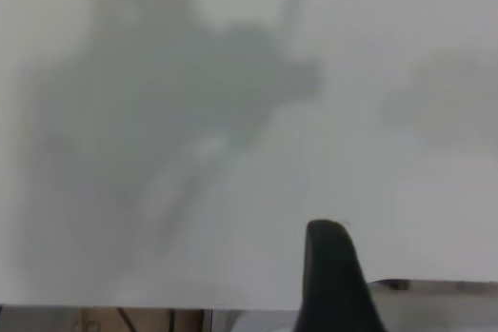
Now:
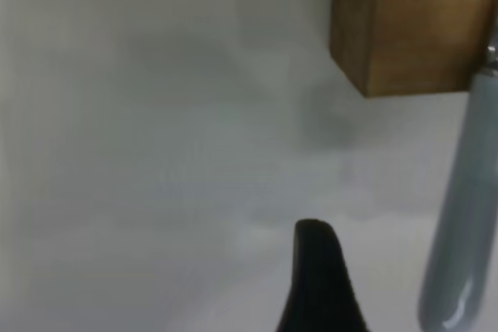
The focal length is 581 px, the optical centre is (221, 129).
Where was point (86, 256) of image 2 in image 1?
out of view
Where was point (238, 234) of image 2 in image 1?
out of view
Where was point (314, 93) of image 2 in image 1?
out of view
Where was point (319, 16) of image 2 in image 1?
out of view
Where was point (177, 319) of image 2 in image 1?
out of view
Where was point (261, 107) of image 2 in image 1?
out of view
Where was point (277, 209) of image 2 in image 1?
out of view
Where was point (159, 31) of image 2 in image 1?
out of view
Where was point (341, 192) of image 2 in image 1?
out of view
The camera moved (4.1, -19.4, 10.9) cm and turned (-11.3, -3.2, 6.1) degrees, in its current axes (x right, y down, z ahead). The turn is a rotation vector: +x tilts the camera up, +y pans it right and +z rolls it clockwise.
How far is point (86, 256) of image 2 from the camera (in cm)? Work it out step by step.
In image 1: out of view, so can't triangulate
Depth by eye ≈ 17.1 cm
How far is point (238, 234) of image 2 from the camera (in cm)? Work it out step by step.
In image 1: out of view, so can't triangulate
Depth by eye ≈ 17.2 cm
